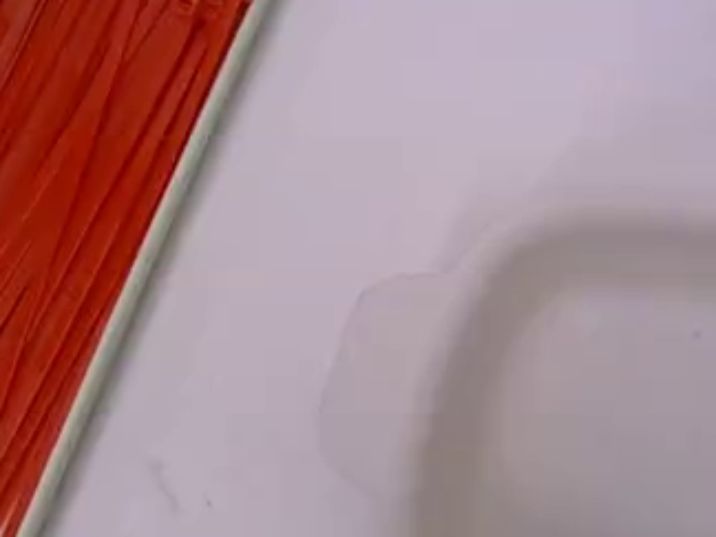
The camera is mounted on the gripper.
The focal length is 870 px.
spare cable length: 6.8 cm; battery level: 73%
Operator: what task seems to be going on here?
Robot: it's not clear, but the camera may be getting close to the whitish container to handle it.
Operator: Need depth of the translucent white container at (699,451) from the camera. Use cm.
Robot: 24.8 cm
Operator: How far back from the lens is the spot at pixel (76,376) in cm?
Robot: 28.6 cm
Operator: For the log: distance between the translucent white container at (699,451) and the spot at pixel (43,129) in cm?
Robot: 24.7 cm
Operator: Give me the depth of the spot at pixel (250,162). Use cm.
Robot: 30.9 cm
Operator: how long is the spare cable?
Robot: 6.8 cm
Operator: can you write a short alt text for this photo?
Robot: a whitish container with a rounded corner on a pale surface beside a glossy red area.
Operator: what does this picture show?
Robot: a blurry close-up of a pale surface with part of a whitish, round-cornered container on the right and a shiny red, streaky area behind a pale edge on the left.
